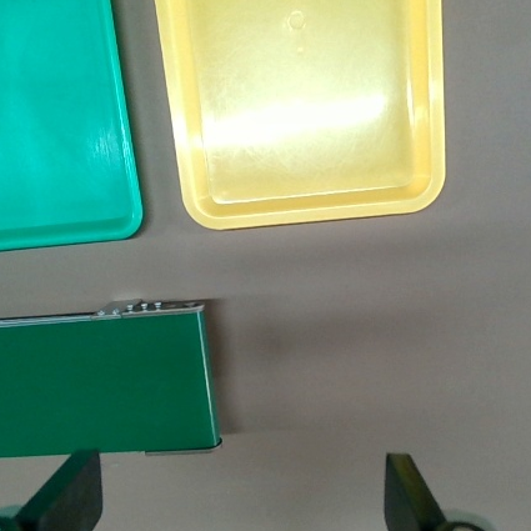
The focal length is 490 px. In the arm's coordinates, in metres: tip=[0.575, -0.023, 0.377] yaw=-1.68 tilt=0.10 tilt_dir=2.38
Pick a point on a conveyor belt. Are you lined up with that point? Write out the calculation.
Conveyor belt: pixel (39, 385)
Spot straight below the gripper: (287, 275)
Offset right in the picture ≈ -0.261 m
Offset up in the picture ≈ -0.107 m
Picture right, in the arm's axes = (cos(yaw), sin(yaw)) = (cos(-1.68), sin(-1.68)) = (-0.109, -0.994)
Picture up, in the arm's axes = (-sin(yaw), cos(yaw)) = (0.994, -0.109)
Move = offset right × picture right + offset up × picture up = -0.261 × (-0.109, -0.994) + (-0.107) × (0.994, -0.109) = (-0.078, 0.271) m
New position = tip + move = (0.575, -0.023) + (-0.078, 0.271) = (0.497, 0.248) m
Length of the move = √((-0.078)² + 0.271²) = 0.282 m
Lined up (within 0.02 m)? 0.282 ≥ 0.02, so no
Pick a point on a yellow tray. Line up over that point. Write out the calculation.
Yellow tray: pixel (301, 106)
Spot straight below the gripper: (287, 275)
Offset right in the picture ≈ 0.016 m
Offset up in the picture ≈ 0.176 m
Picture right, in the arm's axes = (cos(yaw), sin(yaw)) = (cos(-1.68), sin(-1.68)) = (-0.109, -0.994)
Picture up, in the arm's axes = (-sin(yaw), cos(yaw)) = (0.994, -0.109)
Move = offset right × picture right + offset up × picture up = 0.016 × (-0.109, -0.994) + 0.176 × (0.994, -0.109) = (0.173, -0.035) m
New position = tip + move = (0.575, -0.023) + (0.173, -0.035) = (0.748, -0.058) m
Length of the move = √(0.173² + (-0.035)²) = 0.177 m
Lined up already (within 0.02 m)? 0.177 ≥ 0.02, so no
